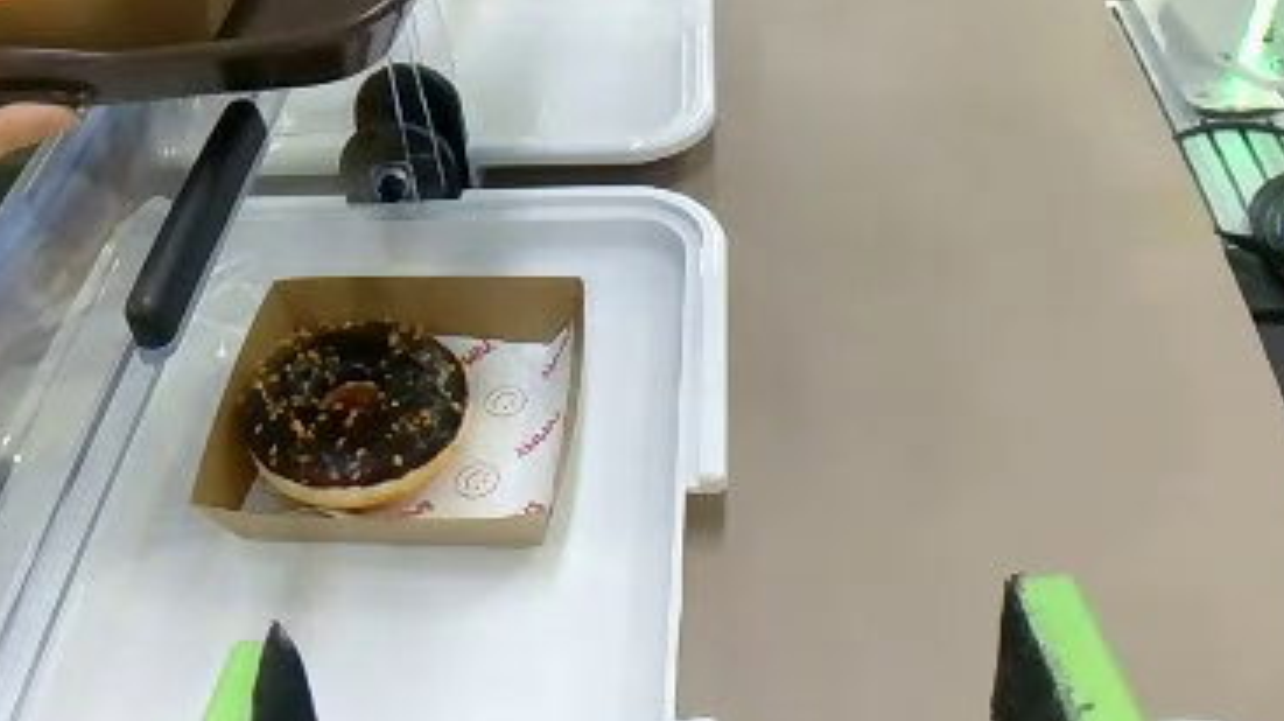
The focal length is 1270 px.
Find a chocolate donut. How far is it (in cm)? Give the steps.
Position in the image: (355, 407)
Opposite edges: (243, 404), (467, 404)
Apparent size = 467 - 243 = 224 px
Physical size: about 9.1 cm
Depth = focal length * physical size / apparent size = 1270 * 9.1 / 224 = 51.6 cm
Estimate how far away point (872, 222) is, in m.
0.61
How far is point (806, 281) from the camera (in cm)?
57.7
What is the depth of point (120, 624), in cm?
46.5
